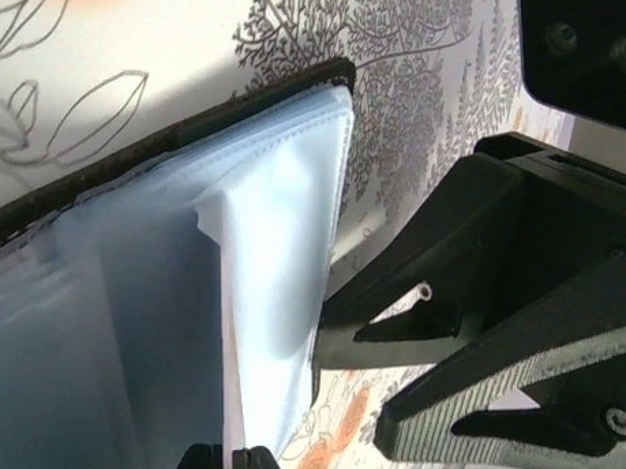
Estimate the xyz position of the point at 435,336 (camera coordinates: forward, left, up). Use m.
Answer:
(0.186, -0.036, -0.031)

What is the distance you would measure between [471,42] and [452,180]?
89 mm

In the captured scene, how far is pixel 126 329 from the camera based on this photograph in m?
0.092

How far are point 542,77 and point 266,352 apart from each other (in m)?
0.103

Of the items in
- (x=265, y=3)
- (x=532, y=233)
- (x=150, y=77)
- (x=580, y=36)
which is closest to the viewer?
(x=150, y=77)

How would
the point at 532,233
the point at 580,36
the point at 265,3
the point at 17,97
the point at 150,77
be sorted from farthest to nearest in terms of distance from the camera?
the point at 532,233 > the point at 580,36 > the point at 265,3 > the point at 150,77 > the point at 17,97

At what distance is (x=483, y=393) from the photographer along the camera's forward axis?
0.133 meters

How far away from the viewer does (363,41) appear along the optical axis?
0.151 m

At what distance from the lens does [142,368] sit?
0.323ft

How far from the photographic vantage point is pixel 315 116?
0.121 metres

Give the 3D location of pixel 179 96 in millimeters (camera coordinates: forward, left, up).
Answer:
(93, 22, 22)

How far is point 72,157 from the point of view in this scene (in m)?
0.076

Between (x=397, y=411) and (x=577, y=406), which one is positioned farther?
(x=577, y=406)

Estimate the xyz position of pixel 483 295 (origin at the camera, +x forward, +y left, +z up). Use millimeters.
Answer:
(191, -51, -19)

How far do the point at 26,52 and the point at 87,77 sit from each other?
1.0 cm

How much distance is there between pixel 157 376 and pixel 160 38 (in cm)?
5.7

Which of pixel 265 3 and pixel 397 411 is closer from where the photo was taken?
pixel 265 3

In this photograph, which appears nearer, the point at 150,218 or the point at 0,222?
the point at 0,222

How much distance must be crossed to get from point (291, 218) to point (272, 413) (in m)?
0.050

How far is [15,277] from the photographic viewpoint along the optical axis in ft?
0.234

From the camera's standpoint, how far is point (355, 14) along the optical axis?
0.469 feet

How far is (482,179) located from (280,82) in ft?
0.257

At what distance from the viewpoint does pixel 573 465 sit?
158mm
